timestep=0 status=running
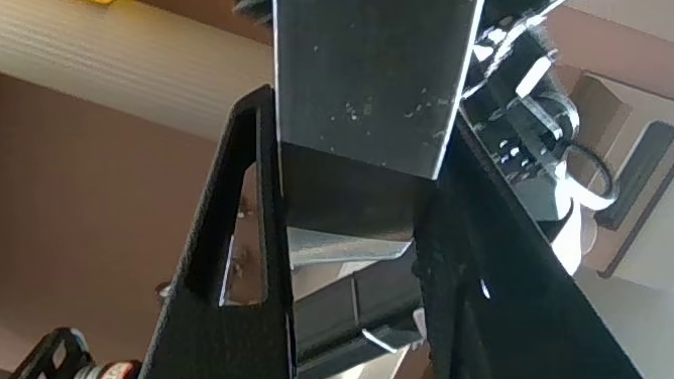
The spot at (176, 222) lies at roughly 114.5 centimetres from the camera.
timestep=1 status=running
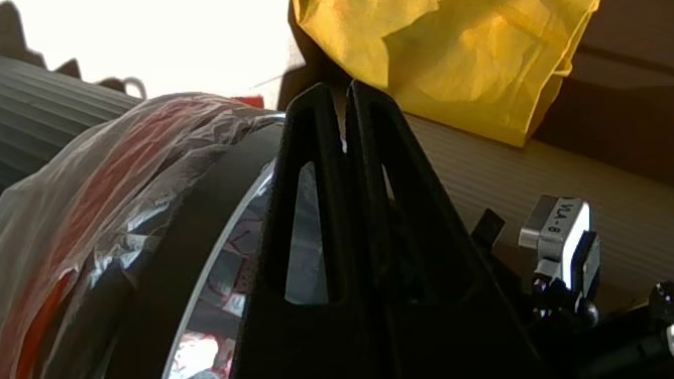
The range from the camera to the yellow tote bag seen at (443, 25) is 76.5 centimetres.
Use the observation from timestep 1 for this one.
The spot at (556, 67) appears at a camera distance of 74.8 centimetres.
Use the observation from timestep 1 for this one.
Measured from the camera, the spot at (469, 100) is 79.9 centimetres away.
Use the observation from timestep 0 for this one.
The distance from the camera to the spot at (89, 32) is 71.6 centimetres.
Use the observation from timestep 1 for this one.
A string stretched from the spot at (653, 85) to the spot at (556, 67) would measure 30.1 centimetres.
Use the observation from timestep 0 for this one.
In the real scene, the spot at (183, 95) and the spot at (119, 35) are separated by 10.2 centimetres, point to point.
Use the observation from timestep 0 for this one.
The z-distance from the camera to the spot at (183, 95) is 73.7 centimetres.
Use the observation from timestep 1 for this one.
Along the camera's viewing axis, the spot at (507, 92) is 77.7 centimetres out.
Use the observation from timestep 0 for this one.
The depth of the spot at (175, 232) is 115.4 centimetres.
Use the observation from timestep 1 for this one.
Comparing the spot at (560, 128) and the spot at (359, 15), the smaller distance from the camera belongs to the spot at (359, 15).
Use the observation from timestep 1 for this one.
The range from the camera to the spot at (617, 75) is 97.9 centimetres.
